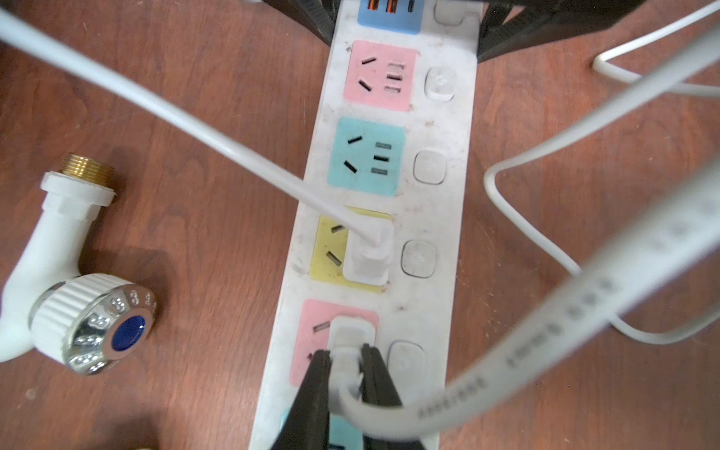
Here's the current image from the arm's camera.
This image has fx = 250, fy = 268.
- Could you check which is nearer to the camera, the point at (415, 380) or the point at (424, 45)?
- the point at (415, 380)
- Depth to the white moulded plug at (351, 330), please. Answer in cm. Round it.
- 10 centimetres
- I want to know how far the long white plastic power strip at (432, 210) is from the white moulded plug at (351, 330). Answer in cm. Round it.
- 6 centimetres
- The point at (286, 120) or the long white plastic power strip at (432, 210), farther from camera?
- the point at (286, 120)
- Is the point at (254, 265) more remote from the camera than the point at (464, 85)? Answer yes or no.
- yes
